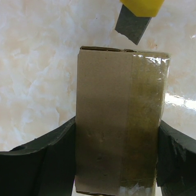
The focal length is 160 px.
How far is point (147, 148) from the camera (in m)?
0.112
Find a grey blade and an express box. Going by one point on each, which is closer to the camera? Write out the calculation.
Grey blade: at (132, 26), depth ≈ 9.0 cm
Express box: at (120, 122), depth ≈ 11.1 cm
Comparison: 9.0 < 11.1
Closer to the camera: grey blade
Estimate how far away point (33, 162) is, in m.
0.062
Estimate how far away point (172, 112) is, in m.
0.208
